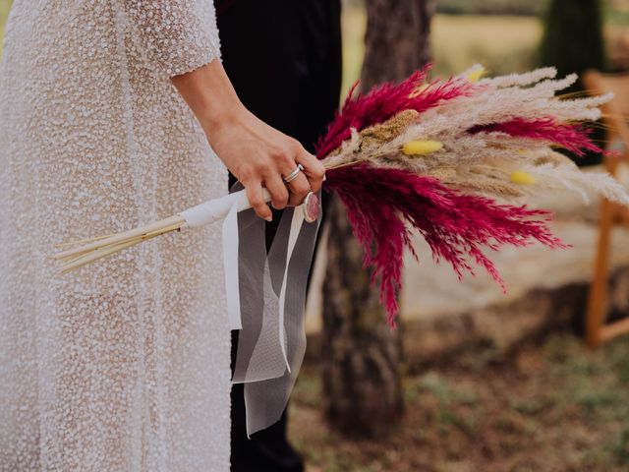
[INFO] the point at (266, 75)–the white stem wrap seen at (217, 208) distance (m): 0.3
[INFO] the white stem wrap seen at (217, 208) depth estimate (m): 1.1
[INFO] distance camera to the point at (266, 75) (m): 1.3
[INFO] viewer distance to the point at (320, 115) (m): 1.4
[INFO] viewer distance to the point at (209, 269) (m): 1.2
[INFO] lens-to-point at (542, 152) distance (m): 1.3
